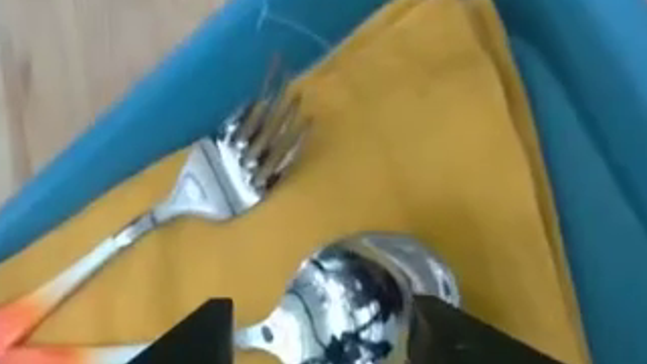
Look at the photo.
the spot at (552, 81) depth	15.1 centimeters
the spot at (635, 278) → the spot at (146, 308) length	13.7 centimeters
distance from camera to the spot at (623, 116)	12.8 centimeters
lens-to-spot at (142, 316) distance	20.3 centimeters
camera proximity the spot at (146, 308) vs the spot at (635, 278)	The spot at (635, 278)
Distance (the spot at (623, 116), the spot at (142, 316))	14.7 centimeters
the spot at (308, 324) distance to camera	14.7 centimeters
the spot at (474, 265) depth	14.0 centimeters
